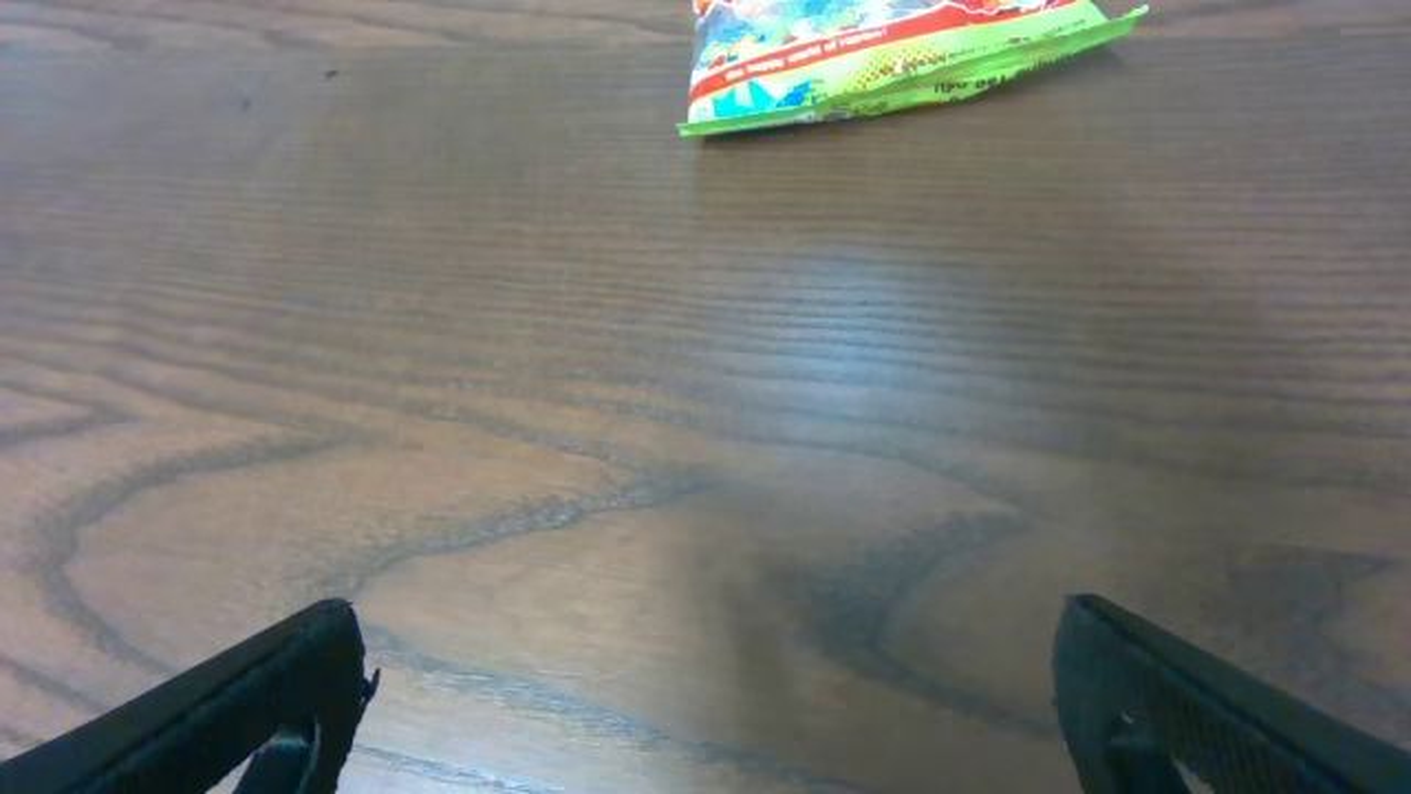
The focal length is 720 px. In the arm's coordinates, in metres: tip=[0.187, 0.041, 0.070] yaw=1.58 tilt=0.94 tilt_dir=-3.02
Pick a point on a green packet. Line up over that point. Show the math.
Green packet: at (805, 62)
Going straight down, the gripper lands at: (750, 712)
Error right in the image ≈ 0.026 m
Error up in the image ≈ 0.192 m
Image right, in the arm's axes = (cos(yaw), sin(yaw)) = (cos(1.58), sin(1.58)) = (-0.009, 1.000)
Image up, in the arm's axes = (-sin(yaw), cos(yaw)) = (-1.000, -0.009)
Move = error right * image right + error up * image up = 0.026 * (-0.009, 1.000) + 0.192 * (-1.000, -0.009) = (-0.192, 0.024) m
Target = tip + move = (0.187, 0.041) + (-0.192, 0.024) = (-0.005, 0.065) m
Length of the move = sqrt((-0.192)^2 + 0.024^2) = 0.193 m
Lined up before moving (within 0.02 m)? 0.193 >= 0.02, so no
